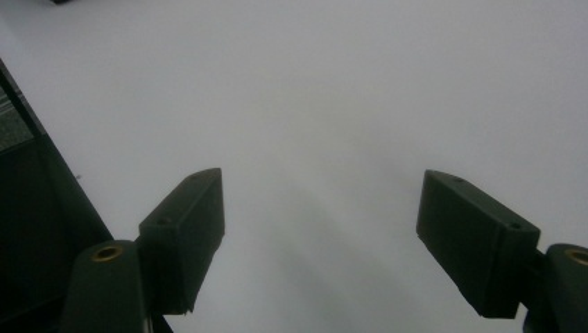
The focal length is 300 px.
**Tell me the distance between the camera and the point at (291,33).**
0.269m

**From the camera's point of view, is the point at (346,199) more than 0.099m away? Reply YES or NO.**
YES

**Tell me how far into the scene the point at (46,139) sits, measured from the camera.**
0.228m

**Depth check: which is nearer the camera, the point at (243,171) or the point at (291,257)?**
the point at (291,257)

